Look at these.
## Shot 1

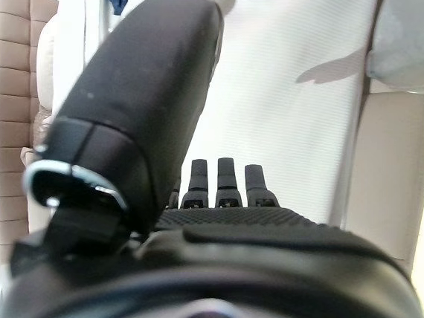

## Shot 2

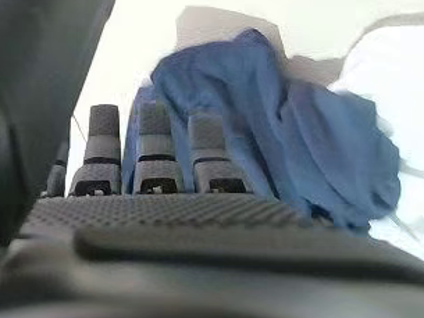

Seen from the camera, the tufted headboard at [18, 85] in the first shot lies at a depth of 183 cm.
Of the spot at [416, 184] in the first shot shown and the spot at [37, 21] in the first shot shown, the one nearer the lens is the spot at [416, 184] in the first shot shown.
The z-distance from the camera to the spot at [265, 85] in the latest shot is 37 cm.
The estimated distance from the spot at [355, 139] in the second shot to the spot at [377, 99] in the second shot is 4 cm.
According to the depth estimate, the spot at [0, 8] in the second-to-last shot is 164 cm from the camera.
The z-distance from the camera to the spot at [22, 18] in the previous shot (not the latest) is 176 cm.
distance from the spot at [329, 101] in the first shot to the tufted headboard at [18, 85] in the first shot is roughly 242 cm
